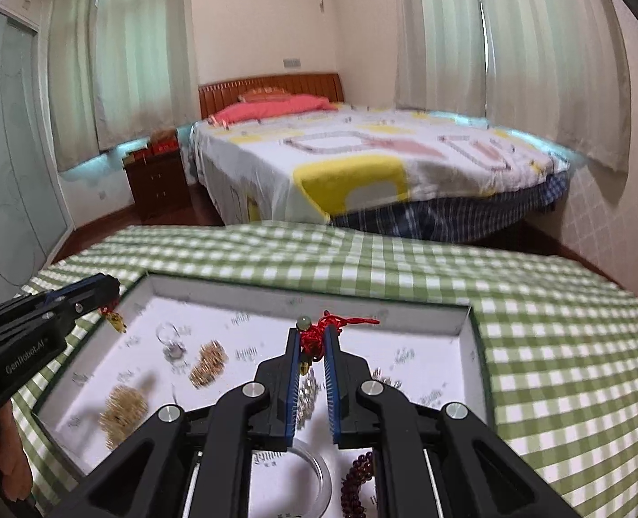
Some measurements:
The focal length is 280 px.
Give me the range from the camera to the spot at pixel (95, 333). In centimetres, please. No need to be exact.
I'd say 19 centimetres.
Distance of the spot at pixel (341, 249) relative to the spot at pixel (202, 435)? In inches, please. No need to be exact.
Around 13 inches.
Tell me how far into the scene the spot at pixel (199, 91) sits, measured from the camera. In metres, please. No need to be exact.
I'd say 1.83 metres.
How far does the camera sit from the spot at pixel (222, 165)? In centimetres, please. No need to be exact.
The depth is 86 centimetres.
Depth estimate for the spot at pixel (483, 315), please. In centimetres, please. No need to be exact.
I'd estimate 23 centimetres.
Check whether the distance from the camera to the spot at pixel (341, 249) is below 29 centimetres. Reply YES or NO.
NO
